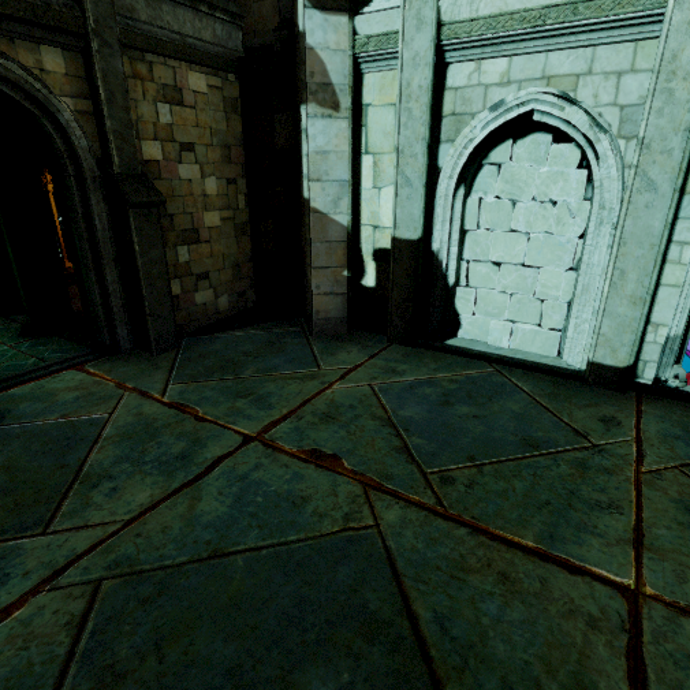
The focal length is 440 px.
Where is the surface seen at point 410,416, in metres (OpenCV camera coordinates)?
(0.89, 0.96, 5.90)

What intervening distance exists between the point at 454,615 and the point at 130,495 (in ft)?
10.7

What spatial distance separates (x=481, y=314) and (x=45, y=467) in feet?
22.7

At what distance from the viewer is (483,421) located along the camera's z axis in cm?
577

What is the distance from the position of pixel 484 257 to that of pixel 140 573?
680 centimetres

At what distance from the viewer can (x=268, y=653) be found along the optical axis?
297cm

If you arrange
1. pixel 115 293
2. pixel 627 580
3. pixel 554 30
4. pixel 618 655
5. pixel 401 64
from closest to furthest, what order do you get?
pixel 618 655
pixel 627 580
pixel 554 30
pixel 401 64
pixel 115 293

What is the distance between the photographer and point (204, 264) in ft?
28.9

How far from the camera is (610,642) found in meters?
3.04

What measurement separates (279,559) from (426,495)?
1.60m

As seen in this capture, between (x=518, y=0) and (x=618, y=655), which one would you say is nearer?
(x=618, y=655)

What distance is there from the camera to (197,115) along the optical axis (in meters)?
8.02

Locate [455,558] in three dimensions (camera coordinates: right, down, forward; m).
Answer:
(0.95, 1.82, 3.71)

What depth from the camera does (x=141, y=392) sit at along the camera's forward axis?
652 centimetres

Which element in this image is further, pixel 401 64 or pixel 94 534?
pixel 401 64

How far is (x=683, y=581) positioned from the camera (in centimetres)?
350

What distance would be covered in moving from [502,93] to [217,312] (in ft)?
21.5

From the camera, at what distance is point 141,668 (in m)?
2.89

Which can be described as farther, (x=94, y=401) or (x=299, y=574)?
(x=94, y=401)

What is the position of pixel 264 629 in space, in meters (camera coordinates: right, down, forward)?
(-0.58, 2.04, 3.14)

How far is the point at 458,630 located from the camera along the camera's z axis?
10.2ft

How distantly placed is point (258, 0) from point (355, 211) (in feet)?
14.6

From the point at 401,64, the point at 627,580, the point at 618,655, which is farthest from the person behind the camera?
the point at 401,64
